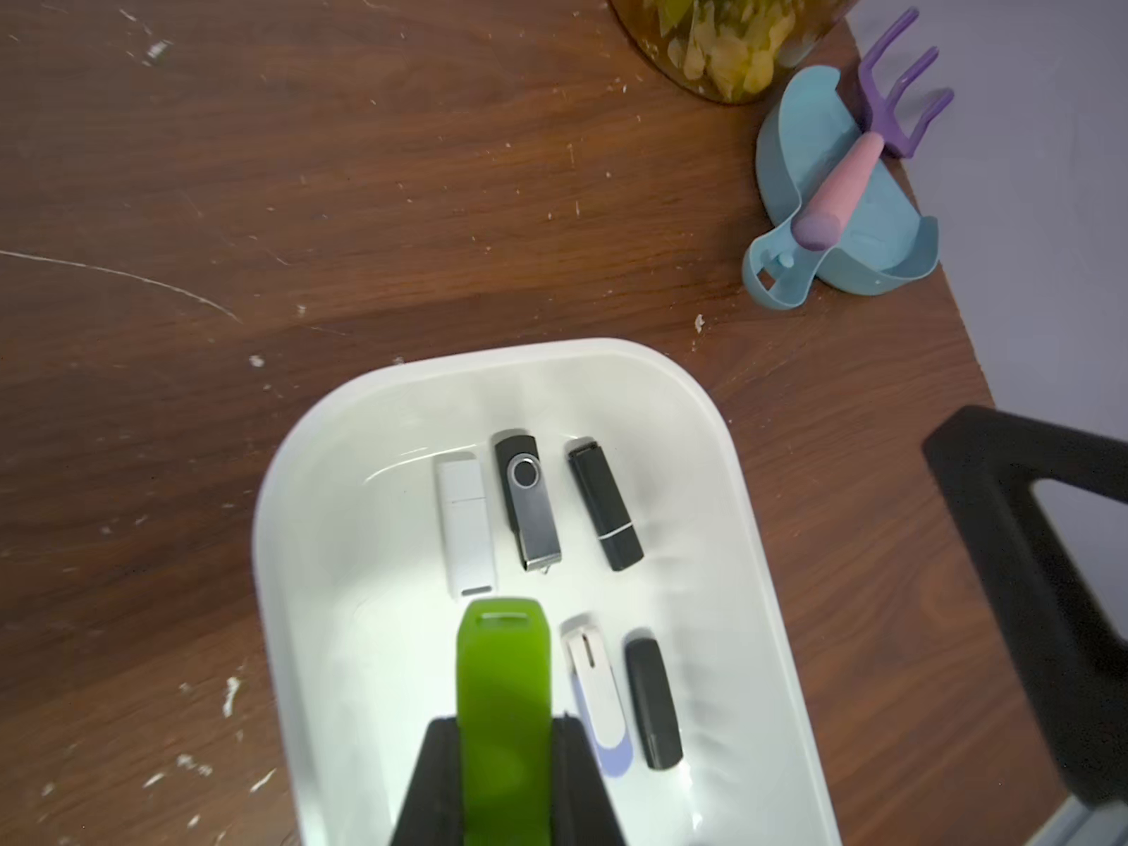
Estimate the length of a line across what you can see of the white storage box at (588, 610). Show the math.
Actual size ≈ 16.7 cm
Edges: (270, 667), (770, 578)
Size in the image = √((770 - 270)² + (667 - 578)²) = 508 px
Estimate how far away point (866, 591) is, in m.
0.279
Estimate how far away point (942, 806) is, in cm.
27.2
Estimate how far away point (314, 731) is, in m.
0.136
